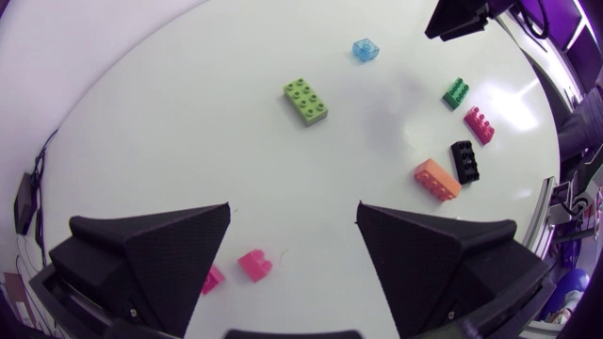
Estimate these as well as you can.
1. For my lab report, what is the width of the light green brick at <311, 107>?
3.2 centimeters
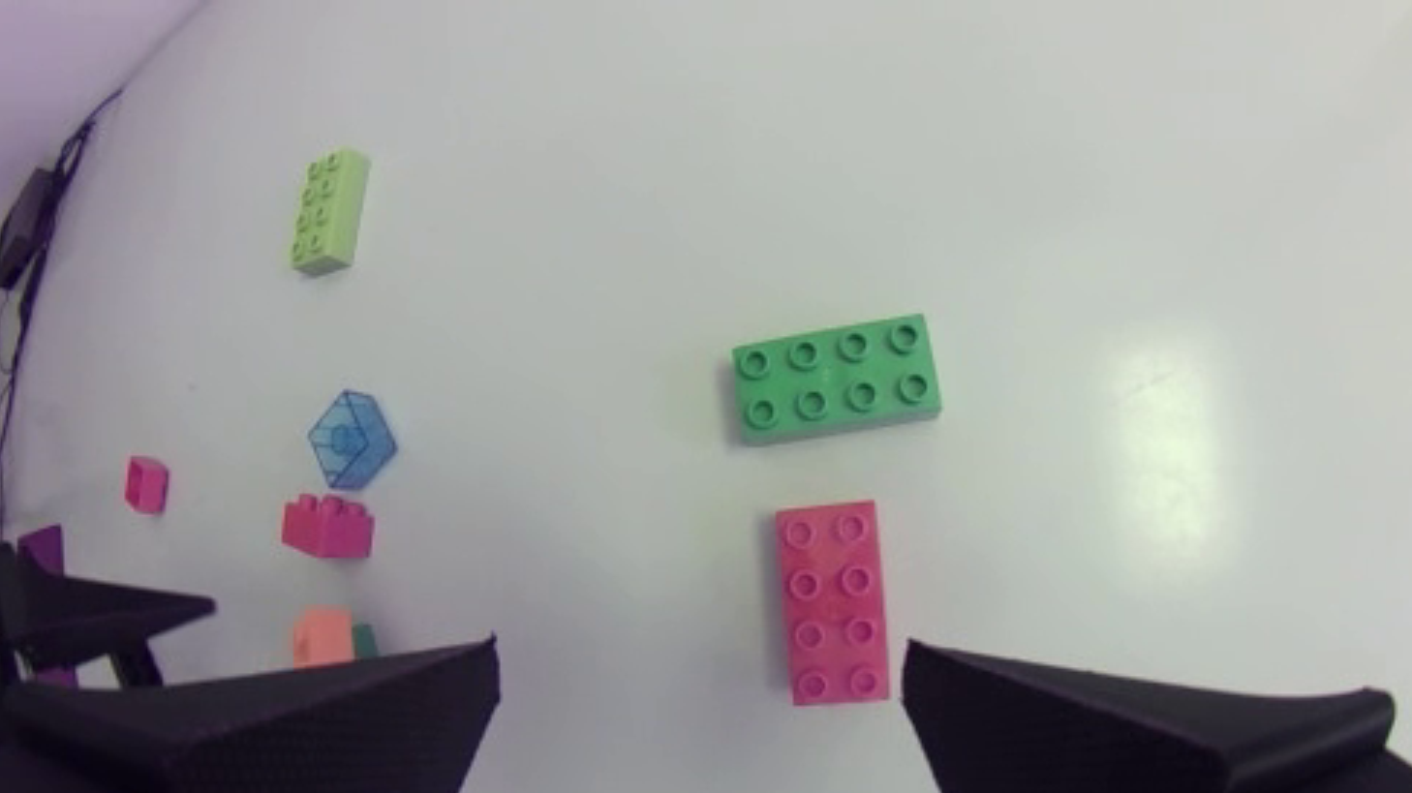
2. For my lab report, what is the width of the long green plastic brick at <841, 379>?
3.1 centimeters
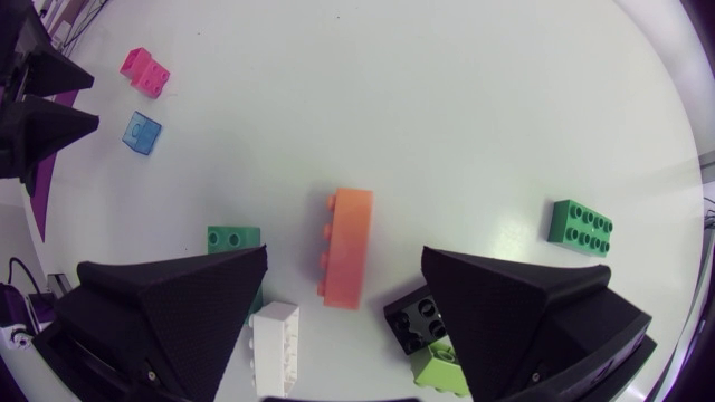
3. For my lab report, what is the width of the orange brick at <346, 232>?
1.9 centimeters
